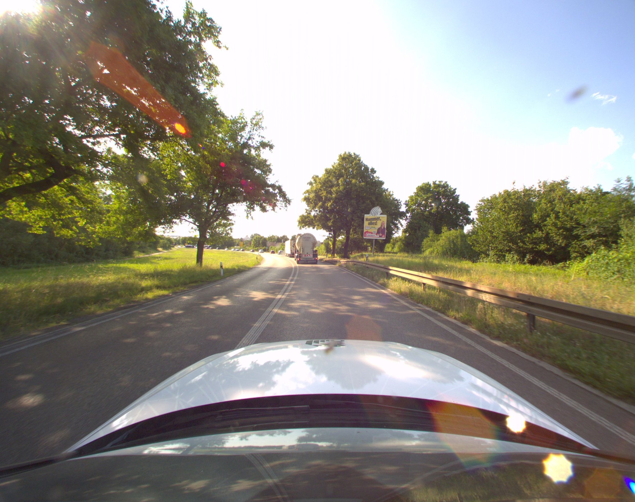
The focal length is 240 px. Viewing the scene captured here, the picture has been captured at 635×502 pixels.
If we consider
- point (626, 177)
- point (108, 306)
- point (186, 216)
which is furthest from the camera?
point (186, 216)

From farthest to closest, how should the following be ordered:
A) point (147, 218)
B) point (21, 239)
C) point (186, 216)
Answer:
point (21, 239) → point (186, 216) → point (147, 218)

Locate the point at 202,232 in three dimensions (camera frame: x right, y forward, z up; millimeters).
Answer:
(-11140, 22132, 1566)

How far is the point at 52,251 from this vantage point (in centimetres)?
3085

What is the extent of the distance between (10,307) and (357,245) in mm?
45106

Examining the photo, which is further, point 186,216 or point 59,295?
point 186,216

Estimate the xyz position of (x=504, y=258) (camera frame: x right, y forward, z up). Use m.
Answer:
(13.72, 17.83, -0.69)

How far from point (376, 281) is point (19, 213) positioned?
823 inches

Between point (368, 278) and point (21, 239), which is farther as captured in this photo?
point (21, 239)

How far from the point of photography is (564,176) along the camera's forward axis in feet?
58.6

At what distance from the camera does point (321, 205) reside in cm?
3036

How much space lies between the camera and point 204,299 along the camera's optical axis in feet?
25.9

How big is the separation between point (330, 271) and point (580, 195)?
17087 mm

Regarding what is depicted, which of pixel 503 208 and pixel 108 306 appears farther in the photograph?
pixel 503 208

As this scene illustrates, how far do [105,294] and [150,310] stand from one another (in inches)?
149

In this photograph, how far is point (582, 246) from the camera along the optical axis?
13.5 metres

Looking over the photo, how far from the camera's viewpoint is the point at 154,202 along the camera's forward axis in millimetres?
12852

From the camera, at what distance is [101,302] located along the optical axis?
7.73 meters

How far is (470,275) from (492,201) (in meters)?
14.4

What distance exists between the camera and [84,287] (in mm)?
9263

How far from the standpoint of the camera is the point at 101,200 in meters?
15.8

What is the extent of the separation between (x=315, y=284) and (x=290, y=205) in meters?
17.7

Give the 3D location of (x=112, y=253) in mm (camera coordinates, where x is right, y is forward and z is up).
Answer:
(-39975, 45283, -650)
